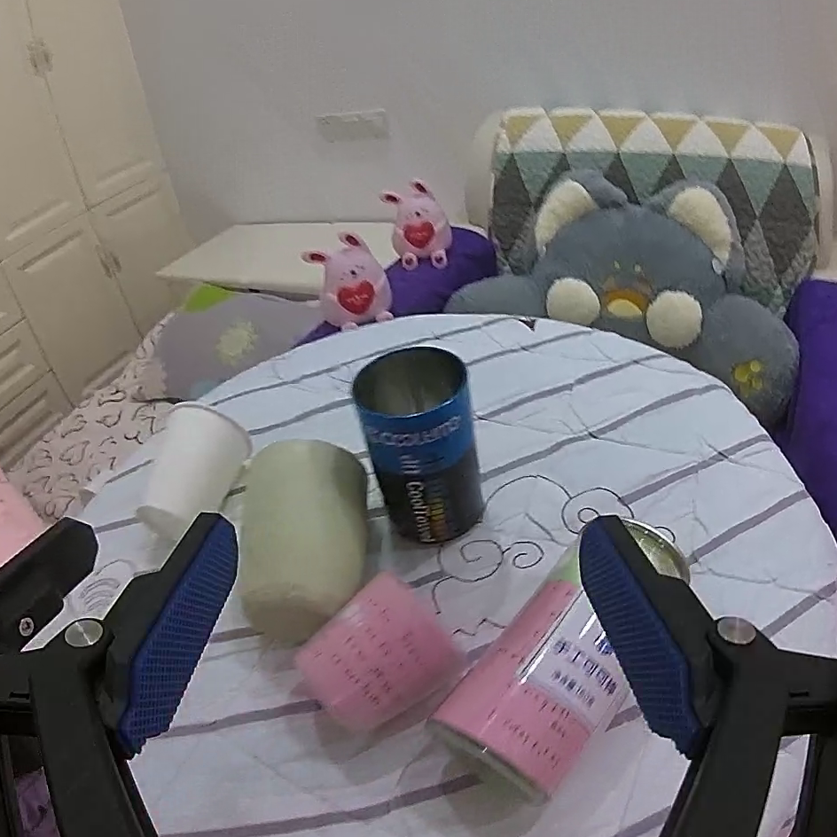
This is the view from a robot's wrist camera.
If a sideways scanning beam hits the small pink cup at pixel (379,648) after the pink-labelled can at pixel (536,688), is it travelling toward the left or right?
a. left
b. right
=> a
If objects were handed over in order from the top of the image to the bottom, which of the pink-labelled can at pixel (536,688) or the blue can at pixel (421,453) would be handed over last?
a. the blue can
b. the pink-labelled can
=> b
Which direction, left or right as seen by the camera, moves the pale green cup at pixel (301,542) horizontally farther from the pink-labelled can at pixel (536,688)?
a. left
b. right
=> a
